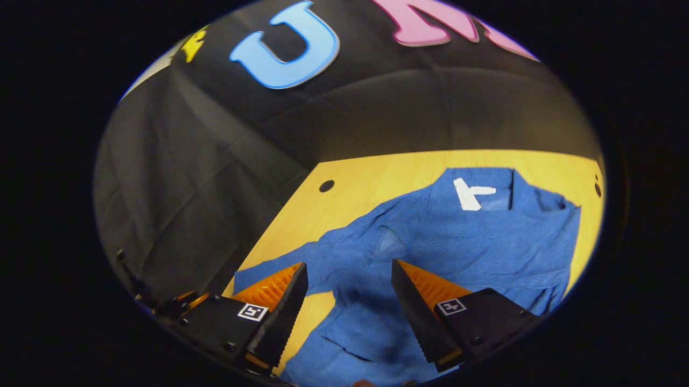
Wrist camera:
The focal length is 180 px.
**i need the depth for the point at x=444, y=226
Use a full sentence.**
As far as I can tell, the point at x=444, y=226 is 9.9 inches from the camera.

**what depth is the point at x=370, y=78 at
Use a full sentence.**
From the viewpoint of this photo, the point at x=370, y=78 is 11.2 inches away.

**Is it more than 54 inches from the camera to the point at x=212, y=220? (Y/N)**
N.

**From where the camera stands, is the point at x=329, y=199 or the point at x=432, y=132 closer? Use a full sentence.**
Comparing the point at x=329, y=199 with the point at x=432, y=132, the nearer to the camera is the point at x=432, y=132.

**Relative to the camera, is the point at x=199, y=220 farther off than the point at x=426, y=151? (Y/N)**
Y.

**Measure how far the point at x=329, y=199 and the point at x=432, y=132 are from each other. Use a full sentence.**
The point at x=329, y=199 and the point at x=432, y=132 are 13.2 inches apart.

